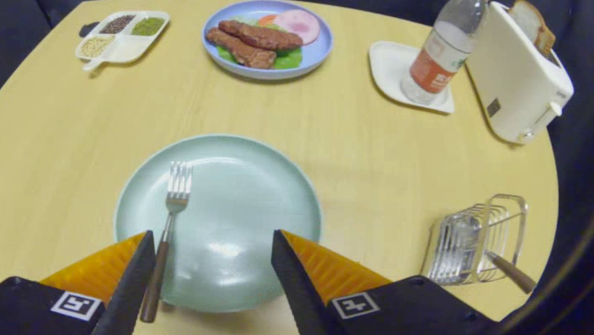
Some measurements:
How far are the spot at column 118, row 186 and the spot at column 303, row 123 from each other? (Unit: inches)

9.8

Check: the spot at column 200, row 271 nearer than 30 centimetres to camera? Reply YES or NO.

YES

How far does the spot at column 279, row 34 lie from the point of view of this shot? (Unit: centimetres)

37.7

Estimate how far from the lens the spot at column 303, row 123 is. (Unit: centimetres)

35.1

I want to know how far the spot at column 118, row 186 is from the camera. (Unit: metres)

0.268

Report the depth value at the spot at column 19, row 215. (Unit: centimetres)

20.9

